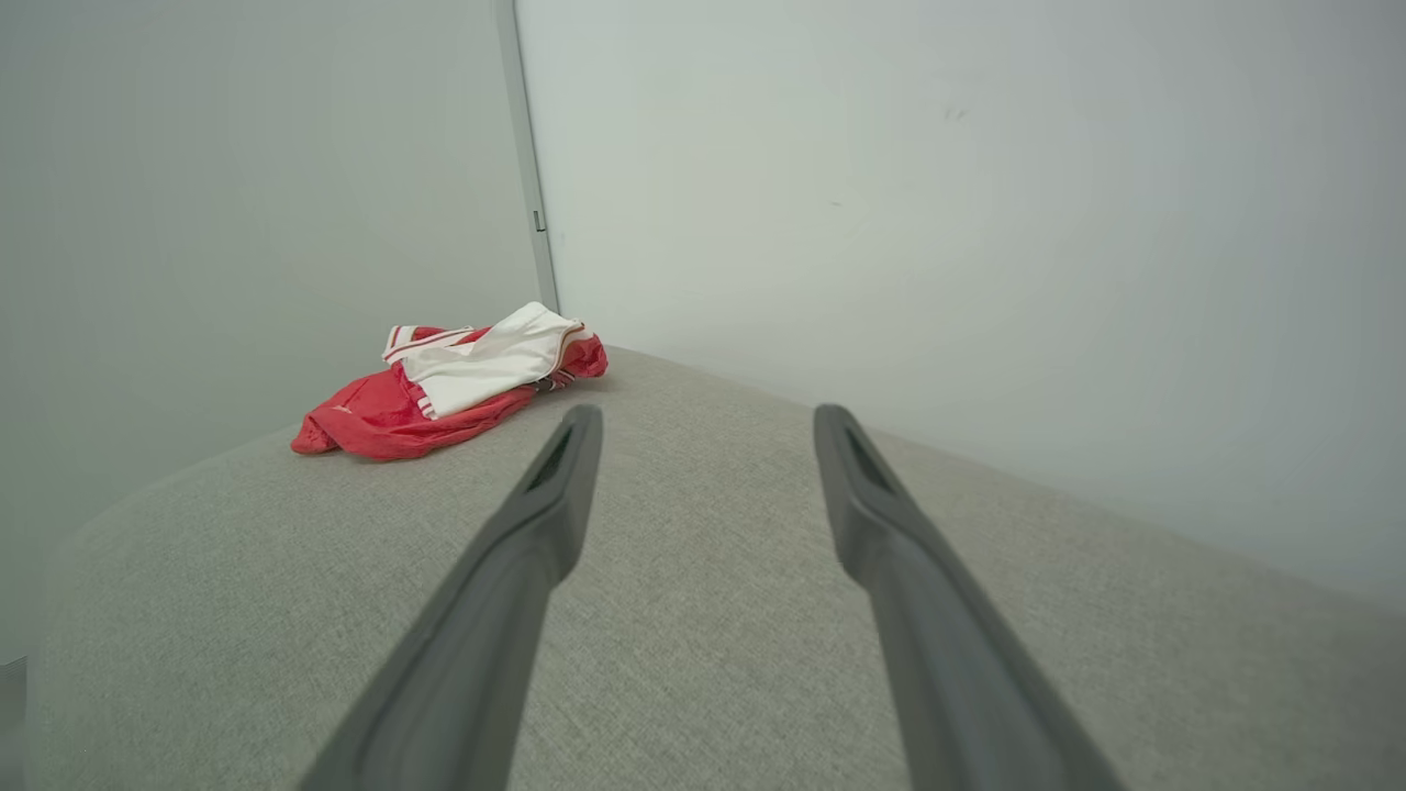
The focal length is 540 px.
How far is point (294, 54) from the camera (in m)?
0.610
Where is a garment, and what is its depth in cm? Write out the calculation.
Position in the image: (466, 375)
Edge pixels: (301, 428), (585, 329)
Apparent span = sqrt((585 - 301)^2 + (428 - 329)^2) = 301 px
Physical span ≈ 23.8 cm
Depth = focal length * physical span / apparent span = 540 * 23.8 / 301 = 42.7 cm
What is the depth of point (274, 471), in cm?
40.1
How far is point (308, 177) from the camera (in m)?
0.654
